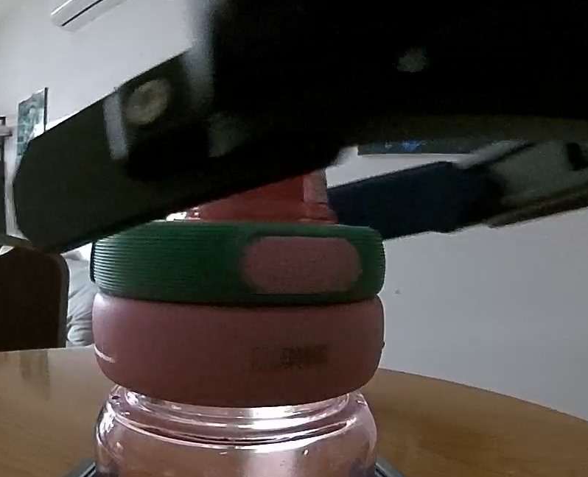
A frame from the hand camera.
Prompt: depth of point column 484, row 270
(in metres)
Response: 1.55

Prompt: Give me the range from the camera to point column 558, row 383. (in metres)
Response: 1.40

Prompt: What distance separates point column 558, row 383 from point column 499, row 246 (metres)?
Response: 0.43

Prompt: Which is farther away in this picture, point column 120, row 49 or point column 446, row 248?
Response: point column 120, row 49

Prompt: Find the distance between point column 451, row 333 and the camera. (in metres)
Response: 1.62

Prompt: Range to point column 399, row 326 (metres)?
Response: 1.74

